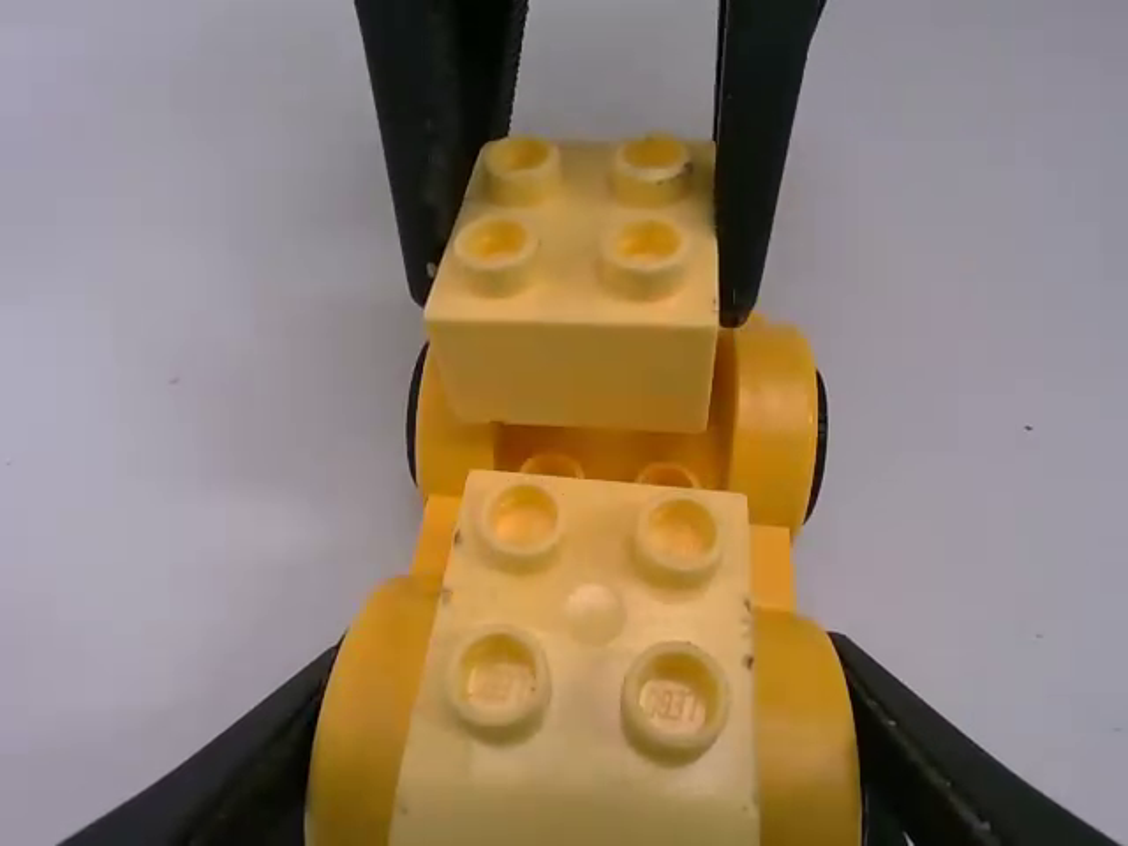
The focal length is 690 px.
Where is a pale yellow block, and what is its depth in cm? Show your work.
Position in the image: (582, 712)
Opposite edges: (427, 658), (751, 658)
Span in pixels = 751 - 427 = 324 px
True span ≈ 3.1 cm
Depth = focal length * true span / span in pixels = 690 * 3.1 / 324 = 6.6 cm
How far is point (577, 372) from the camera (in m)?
0.080
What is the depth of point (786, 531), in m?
0.095
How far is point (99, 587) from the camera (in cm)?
11.2
